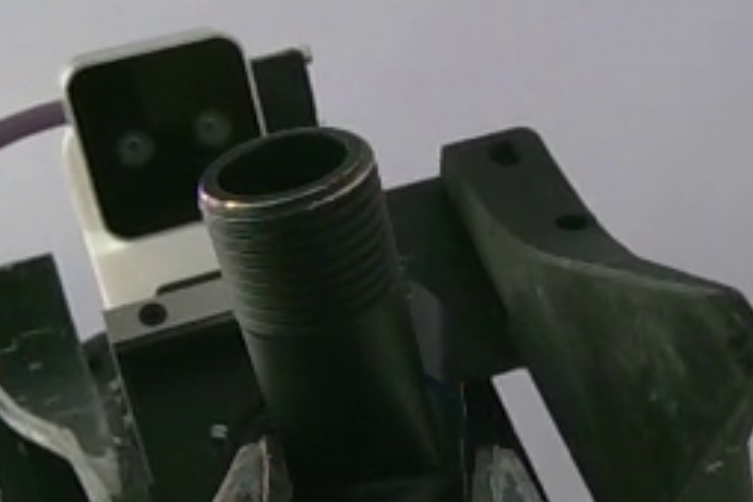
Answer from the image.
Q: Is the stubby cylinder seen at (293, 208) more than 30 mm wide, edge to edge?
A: No.
